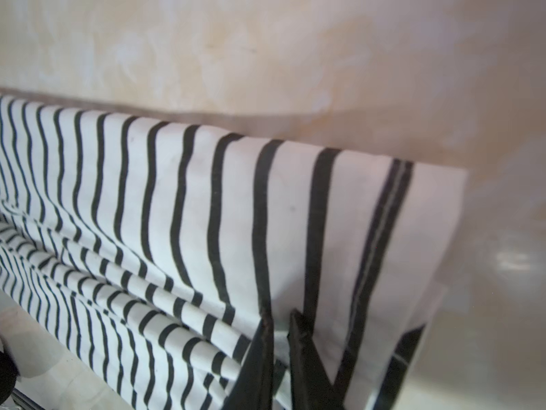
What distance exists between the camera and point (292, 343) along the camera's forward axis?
0.263 ft

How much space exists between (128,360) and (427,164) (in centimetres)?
21.3

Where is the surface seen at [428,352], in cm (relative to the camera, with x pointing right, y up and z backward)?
(5.2, -4.6, -7.7)

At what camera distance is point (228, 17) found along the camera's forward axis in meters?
0.075

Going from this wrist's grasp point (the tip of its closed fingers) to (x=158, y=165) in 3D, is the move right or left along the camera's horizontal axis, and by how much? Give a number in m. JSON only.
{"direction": "left", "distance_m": 0.054}

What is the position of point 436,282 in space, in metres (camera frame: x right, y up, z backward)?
(0.051, -0.023, -0.071)

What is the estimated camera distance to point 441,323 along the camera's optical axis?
72mm

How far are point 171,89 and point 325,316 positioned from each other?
109 millimetres

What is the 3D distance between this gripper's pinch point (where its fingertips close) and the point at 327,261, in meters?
0.033

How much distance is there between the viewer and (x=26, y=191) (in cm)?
15.9

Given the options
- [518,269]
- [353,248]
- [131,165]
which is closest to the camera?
[518,269]

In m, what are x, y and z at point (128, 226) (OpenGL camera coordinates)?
(-0.072, -0.010, -0.119)

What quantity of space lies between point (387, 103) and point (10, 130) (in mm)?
216

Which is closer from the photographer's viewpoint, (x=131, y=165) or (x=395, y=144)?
(x=395, y=144)

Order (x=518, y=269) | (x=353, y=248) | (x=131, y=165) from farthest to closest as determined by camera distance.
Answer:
(x=131, y=165) → (x=353, y=248) → (x=518, y=269)

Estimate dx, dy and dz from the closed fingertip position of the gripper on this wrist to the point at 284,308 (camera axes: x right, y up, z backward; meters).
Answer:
(0.003, 0.004, -0.007)

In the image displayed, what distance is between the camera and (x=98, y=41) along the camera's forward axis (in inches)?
4.17

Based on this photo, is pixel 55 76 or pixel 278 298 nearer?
pixel 278 298

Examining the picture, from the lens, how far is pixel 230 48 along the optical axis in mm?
78

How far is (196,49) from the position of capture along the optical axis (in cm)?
8.4

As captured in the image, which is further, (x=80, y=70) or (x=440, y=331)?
(x=80, y=70)

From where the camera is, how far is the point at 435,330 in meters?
0.074

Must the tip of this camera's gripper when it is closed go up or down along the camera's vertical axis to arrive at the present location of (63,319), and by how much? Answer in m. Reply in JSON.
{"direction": "down", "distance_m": 0.041}

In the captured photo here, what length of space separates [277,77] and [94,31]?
0.097 meters

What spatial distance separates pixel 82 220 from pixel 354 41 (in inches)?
6.37

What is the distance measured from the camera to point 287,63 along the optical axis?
0.071m

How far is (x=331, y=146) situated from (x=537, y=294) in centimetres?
6.6
